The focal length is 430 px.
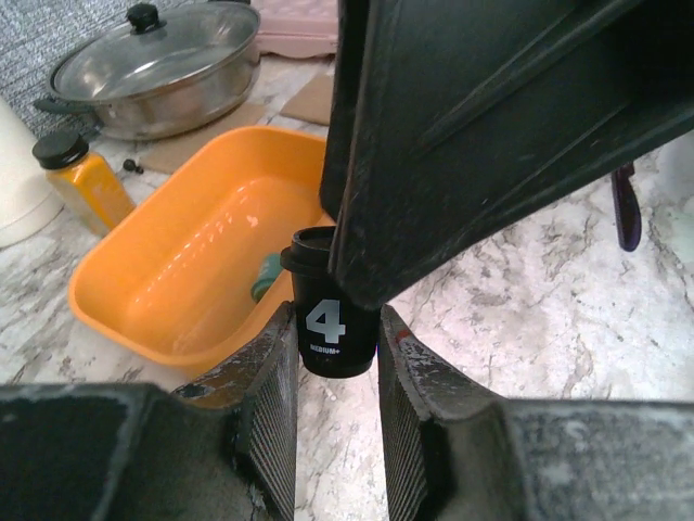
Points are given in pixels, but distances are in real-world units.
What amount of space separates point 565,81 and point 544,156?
1.4 cm

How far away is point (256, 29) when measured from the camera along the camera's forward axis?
20.26 inches

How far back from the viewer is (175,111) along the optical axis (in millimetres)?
484

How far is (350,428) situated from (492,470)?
0.904 feet

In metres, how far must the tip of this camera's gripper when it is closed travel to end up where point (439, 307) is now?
0.215

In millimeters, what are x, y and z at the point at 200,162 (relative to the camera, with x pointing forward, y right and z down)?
(406, -140, -96)

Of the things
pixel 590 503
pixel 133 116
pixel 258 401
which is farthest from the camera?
pixel 133 116

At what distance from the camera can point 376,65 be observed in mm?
75

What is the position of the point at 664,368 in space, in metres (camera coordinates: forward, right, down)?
(0.298, 0.225, 0.075)

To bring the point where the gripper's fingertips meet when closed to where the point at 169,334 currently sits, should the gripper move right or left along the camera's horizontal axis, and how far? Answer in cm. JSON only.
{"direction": "left", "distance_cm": 14.2}

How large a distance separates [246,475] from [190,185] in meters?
0.378

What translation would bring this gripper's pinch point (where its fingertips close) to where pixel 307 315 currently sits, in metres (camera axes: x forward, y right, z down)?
(-0.021, -0.006, -0.002)

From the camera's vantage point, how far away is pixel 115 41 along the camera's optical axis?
1.881 feet

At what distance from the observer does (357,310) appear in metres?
0.126

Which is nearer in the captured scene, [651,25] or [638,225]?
[651,25]

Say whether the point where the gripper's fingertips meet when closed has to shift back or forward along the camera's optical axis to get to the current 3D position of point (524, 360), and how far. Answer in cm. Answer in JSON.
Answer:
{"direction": "forward", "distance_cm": 16.2}

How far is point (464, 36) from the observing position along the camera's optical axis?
75 mm

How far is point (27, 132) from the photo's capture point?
0.440 m

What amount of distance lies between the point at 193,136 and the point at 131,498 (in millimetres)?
546

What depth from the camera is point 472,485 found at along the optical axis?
43 millimetres

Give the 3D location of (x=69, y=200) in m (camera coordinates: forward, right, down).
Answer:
(0.403, -0.265, -0.059)

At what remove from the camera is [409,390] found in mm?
76

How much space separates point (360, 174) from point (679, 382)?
32.3 cm

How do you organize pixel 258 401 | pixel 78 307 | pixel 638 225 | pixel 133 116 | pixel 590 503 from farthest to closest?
pixel 133 116
pixel 638 225
pixel 78 307
pixel 258 401
pixel 590 503

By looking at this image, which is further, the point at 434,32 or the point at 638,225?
the point at 638,225

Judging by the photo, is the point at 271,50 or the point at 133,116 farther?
the point at 271,50

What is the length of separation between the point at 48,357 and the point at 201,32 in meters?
0.480
